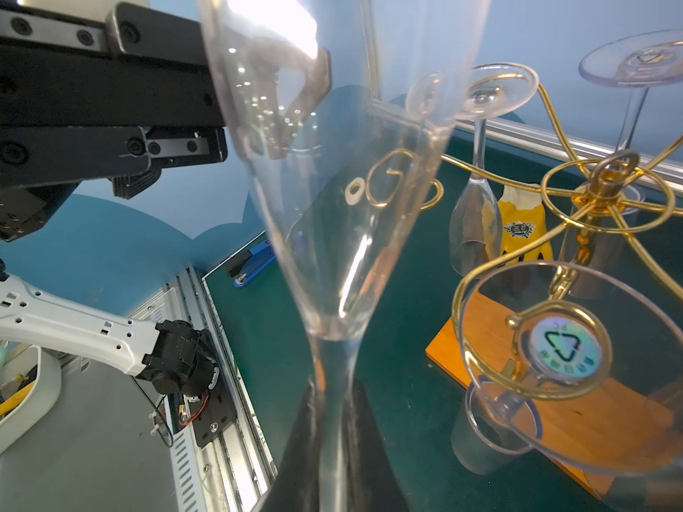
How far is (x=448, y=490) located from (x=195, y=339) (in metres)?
0.404

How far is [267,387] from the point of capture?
0.504 meters

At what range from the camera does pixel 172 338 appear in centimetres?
44.0

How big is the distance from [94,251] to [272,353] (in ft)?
1.501

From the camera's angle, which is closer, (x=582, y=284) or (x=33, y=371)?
(x=582, y=284)

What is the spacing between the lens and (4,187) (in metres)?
0.087

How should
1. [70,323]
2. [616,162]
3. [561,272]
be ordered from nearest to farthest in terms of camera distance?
[561,272]
[616,162]
[70,323]

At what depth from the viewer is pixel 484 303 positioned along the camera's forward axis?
5.16 inches

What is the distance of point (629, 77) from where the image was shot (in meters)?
0.188

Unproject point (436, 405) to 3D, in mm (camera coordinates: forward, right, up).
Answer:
(421, 129, -191)

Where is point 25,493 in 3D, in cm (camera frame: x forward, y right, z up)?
(50.9, -55.8, -39.1)

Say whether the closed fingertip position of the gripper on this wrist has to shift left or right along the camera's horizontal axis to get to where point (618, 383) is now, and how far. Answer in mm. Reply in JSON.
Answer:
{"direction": "right", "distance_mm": 99}

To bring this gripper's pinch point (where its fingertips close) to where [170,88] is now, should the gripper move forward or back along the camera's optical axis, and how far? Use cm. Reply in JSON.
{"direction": "forward", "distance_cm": 2.6}

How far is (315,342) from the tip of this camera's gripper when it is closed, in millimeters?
17

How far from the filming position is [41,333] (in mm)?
335

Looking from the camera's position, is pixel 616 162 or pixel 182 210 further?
pixel 182 210

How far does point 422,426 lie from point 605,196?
0.348 meters

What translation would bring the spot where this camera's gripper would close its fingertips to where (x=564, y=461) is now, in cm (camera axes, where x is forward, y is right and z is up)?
(0.2, 7.6, -1.7)

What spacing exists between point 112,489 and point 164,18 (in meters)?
0.646

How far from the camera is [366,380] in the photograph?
18.32 inches

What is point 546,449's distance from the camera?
10.3cm

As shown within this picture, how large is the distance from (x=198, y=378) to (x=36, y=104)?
483mm

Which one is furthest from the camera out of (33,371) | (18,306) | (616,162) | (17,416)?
(33,371)

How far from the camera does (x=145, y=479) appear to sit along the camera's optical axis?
0.470 metres

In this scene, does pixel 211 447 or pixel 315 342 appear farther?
pixel 211 447

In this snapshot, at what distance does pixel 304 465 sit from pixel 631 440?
0.339ft

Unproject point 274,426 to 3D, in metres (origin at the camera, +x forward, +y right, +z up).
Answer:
(0.465, -0.107, -0.247)
